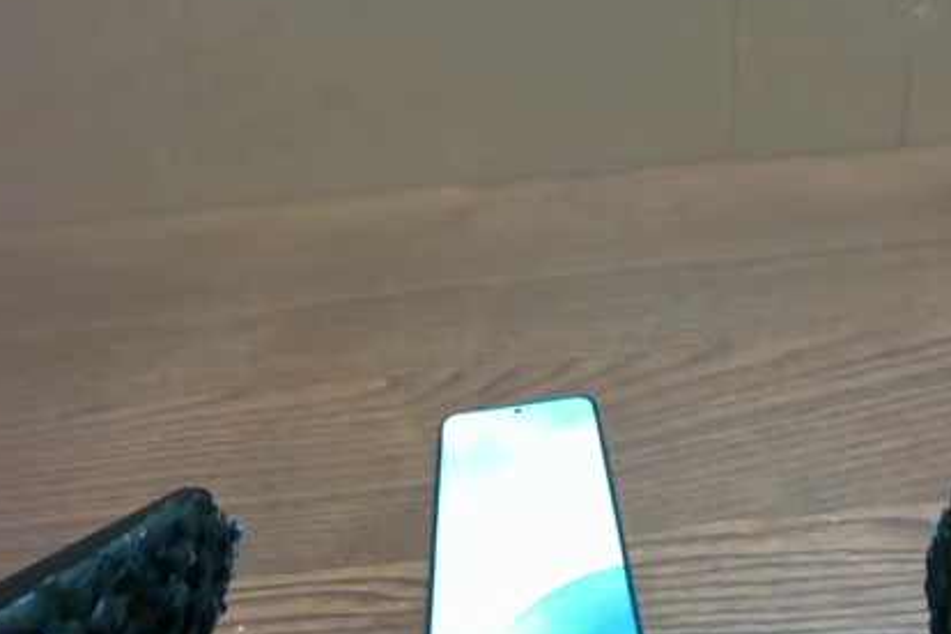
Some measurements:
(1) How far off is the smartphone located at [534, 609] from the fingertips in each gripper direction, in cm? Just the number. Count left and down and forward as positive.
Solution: +1.9, +15.5, +11.5
